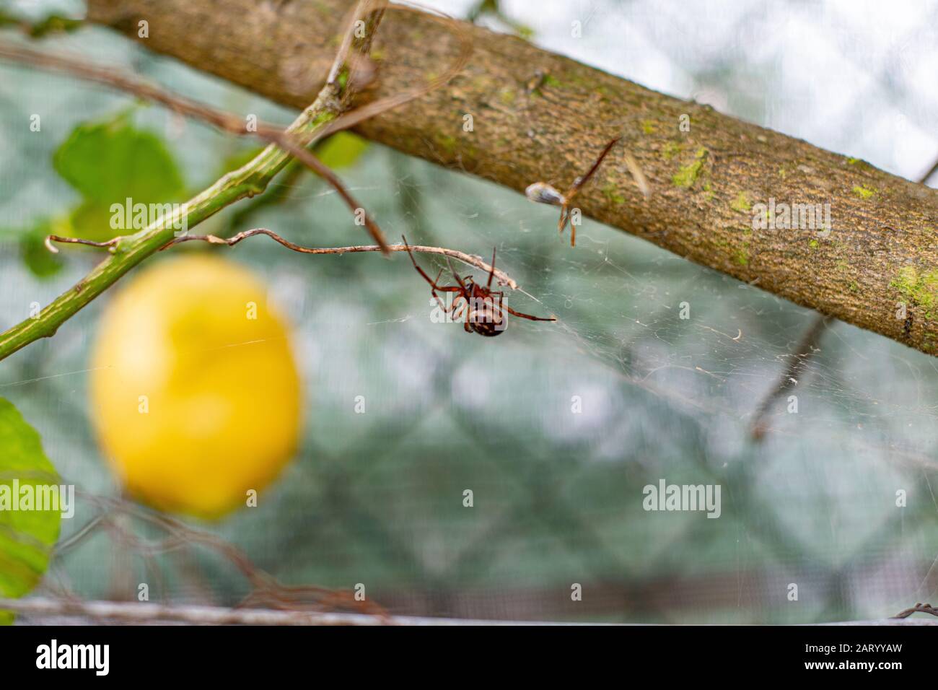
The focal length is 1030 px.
The true width of the green leaf at (115, 172) is 0.03 meters.
The distance between the lens and the green leaf at (115, 172) is 0.30 meters.
